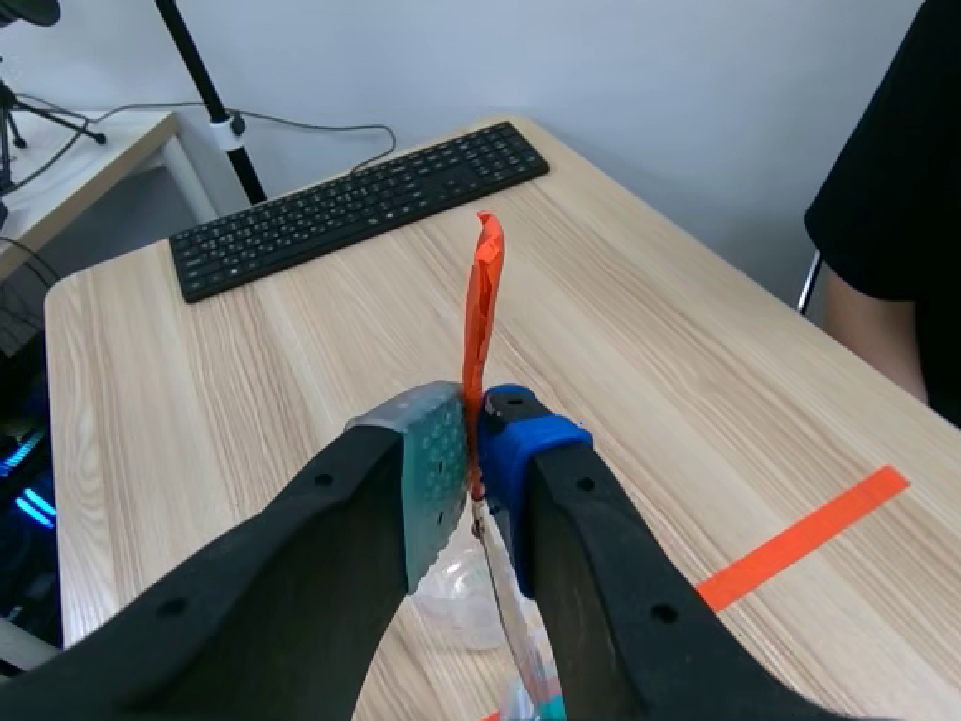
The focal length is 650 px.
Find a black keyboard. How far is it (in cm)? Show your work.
Pixel: (219, 256)
Edges: (176, 270), (532, 147)
Size in pixels = sqrt((532 - 176)**2 + (270 - 147)**2) = 377 px
Real size ~ 41.8 cm
Distance = focal length * real size / size in pixels = 650 * 41.8 / 377 = 72.1 cm
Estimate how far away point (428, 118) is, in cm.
89.6
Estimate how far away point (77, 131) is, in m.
0.92
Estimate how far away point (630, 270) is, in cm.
62.4
